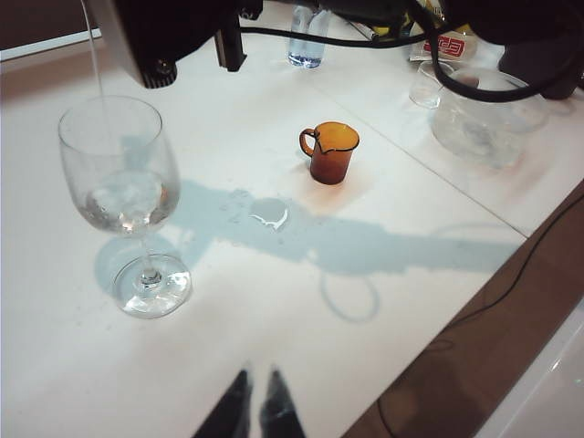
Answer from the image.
> How far is the small puddle at pixel column 269, row 212 from the end of the gripper fingers in centimetres?
Approx. 42 cm.
